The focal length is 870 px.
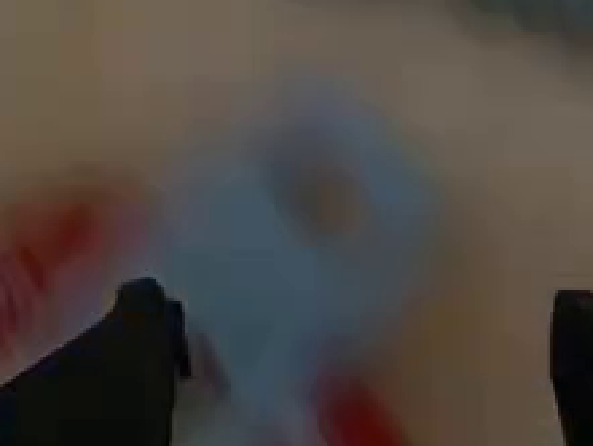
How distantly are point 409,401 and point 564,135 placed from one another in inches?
2.31

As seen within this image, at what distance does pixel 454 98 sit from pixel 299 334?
2.17 inches

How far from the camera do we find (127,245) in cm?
18.1

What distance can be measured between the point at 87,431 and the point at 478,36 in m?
0.121

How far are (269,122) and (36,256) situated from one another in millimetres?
58

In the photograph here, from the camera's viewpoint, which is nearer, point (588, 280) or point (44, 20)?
point (588, 280)

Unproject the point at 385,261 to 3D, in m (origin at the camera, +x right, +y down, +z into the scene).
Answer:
(0.017, 0.007, 0.171)

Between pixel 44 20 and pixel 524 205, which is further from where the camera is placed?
pixel 44 20

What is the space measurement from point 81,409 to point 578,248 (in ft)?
0.377

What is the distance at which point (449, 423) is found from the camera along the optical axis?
0.551 ft

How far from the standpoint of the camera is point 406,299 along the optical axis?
170mm

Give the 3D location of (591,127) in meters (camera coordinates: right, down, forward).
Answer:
(0.055, -0.018, 0.163)

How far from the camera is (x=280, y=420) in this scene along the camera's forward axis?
172 mm

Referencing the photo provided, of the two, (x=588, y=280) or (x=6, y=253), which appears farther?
(x=6, y=253)

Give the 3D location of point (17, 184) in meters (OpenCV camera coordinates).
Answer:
(-0.061, -0.008, 0.187)

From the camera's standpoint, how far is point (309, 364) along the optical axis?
0.172 metres

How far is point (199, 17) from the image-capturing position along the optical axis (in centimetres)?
17.9

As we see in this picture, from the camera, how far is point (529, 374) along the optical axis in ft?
0.541

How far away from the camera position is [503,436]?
16.6 centimetres

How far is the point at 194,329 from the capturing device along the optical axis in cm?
17.8

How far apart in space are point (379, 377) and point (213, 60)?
0.236 ft
